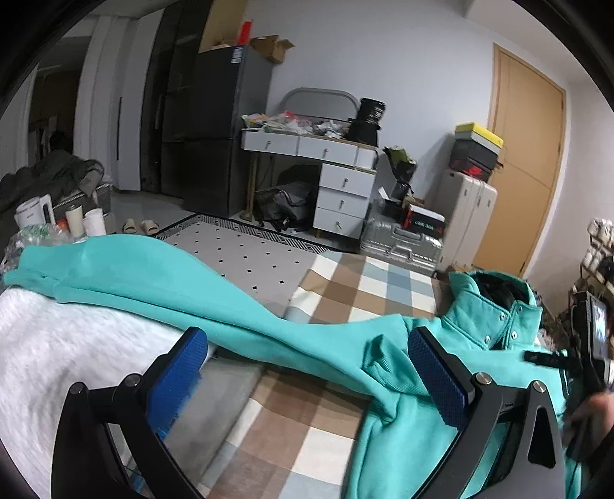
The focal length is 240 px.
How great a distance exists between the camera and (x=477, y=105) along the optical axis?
1.250 meters

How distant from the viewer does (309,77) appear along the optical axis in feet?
5.103

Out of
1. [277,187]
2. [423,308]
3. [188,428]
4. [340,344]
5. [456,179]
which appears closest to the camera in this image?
[188,428]

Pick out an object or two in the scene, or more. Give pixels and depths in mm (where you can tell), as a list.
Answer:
- dotted grey rug (245, 253): 1350 mm
- dark fridge (226, 127): 1445 mm
- snap-button collar (495, 303): 394 mm
- teal sweatshirt (422, 388)
- wooden door (526, 164)
- white drawer desk (338, 180): 1451 mm

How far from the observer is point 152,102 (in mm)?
1591

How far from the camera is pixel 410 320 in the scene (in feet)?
1.309

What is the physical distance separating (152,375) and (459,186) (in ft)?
5.371

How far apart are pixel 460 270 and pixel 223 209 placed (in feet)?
5.895

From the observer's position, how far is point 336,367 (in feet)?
0.692

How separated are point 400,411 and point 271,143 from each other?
157.9 centimetres

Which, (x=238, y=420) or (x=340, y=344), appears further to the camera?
(x=340, y=344)

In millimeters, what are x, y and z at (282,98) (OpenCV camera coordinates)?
(-215, -1433, 1696)

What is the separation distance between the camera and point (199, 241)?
140.2cm

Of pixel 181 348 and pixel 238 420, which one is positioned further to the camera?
pixel 238 420

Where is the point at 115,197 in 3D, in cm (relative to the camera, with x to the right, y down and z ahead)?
(-215.3, -72.9, 194.0)

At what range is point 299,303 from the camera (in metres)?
0.405

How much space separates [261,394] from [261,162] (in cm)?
197.5

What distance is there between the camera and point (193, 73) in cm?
128.2
